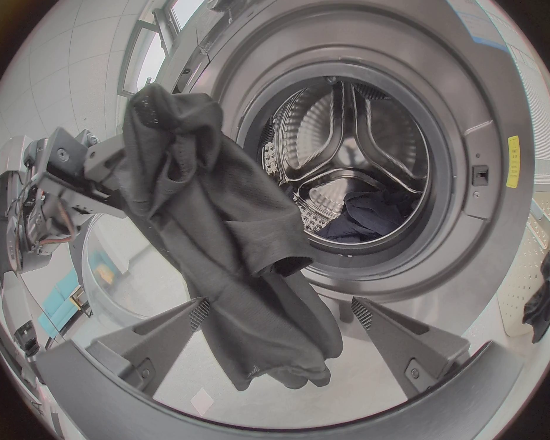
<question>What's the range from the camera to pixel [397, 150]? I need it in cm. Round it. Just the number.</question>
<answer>31</answer>
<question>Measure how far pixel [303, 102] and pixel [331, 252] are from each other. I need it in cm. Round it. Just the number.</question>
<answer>43</answer>
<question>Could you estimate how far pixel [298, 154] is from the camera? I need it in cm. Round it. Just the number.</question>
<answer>49</answer>
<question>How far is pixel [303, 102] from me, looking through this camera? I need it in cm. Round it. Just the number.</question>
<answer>39</answer>
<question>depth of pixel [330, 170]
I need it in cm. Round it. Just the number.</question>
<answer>44</answer>
